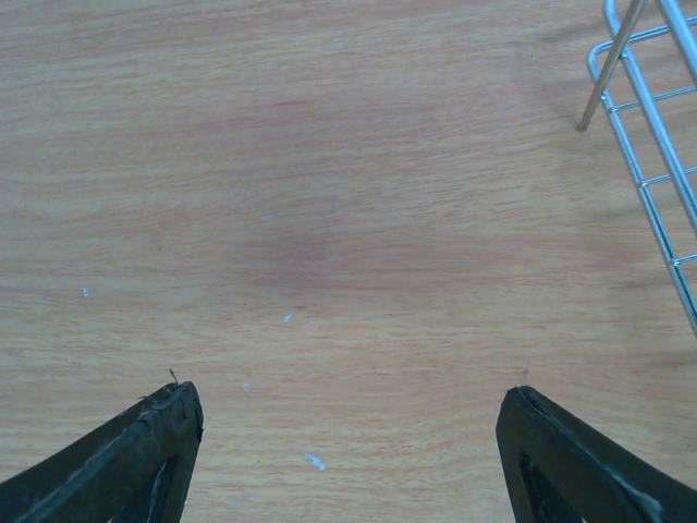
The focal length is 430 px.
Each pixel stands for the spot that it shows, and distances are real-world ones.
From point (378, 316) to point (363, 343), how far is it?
1.3cm

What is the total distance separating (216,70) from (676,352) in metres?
0.244

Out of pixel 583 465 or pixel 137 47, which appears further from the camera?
pixel 137 47

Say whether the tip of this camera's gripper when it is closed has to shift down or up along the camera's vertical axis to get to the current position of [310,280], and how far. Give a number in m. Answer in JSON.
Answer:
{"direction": "up", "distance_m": 0.024}

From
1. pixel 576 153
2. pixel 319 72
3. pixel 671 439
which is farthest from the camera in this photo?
pixel 319 72

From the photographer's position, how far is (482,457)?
16.6 centimetres

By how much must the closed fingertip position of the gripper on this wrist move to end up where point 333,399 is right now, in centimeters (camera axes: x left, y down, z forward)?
(0.5, 2.5, 8.3)

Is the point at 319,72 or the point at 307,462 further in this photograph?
the point at 319,72

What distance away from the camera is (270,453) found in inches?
6.96

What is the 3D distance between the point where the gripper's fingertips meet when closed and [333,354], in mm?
87

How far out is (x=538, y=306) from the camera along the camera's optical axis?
0.573ft

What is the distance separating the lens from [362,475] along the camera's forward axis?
170 millimetres

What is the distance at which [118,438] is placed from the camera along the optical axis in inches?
2.59

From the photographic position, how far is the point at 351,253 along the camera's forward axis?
0.190 m

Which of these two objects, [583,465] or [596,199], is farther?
[596,199]

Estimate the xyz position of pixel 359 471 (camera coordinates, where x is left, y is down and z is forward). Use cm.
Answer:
(-0.6, 8.6, 17.1)

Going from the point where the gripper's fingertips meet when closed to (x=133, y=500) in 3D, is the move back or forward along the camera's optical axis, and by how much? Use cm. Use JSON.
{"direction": "back", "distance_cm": 1.9}

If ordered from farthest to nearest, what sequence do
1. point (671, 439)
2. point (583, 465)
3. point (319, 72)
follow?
1. point (319, 72)
2. point (671, 439)
3. point (583, 465)

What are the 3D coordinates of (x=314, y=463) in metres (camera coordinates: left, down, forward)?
(0.013, 0.084, 0.174)

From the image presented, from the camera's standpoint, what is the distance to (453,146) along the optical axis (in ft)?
0.636

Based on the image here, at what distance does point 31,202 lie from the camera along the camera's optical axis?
0.219 metres

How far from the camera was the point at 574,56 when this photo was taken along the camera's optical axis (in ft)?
0.639

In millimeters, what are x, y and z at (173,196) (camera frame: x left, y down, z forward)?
(84, -30, 208)

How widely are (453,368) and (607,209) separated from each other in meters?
0.094

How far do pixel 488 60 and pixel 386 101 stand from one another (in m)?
0.052

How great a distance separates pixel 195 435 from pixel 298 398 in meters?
0.089

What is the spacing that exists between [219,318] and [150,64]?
5.63 inches
